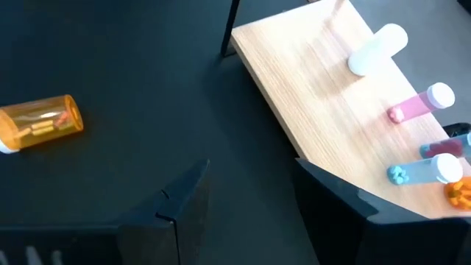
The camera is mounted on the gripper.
the white bottle @ (x=390, y=40) forward distance from tips along the tool axis:
18.0 cm.
alignment offset from the gripper's centerline to the white bottle @ (x=390, y=40):
Right by 15.8 cm / up by 5.7 cm.
pre-approach fingertip alignment for the pink bottle @ (x=436, y=99):
Right by 19.5 cm / up by 0.1 cm.
lateral correction for the orange bottle @ (x=37, y=121):
Left.
